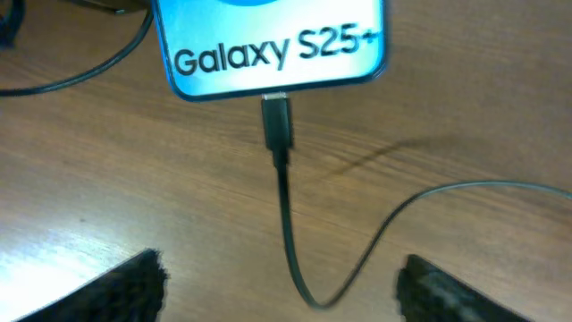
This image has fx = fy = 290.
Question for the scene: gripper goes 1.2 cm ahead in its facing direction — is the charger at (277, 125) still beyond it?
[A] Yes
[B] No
[A]
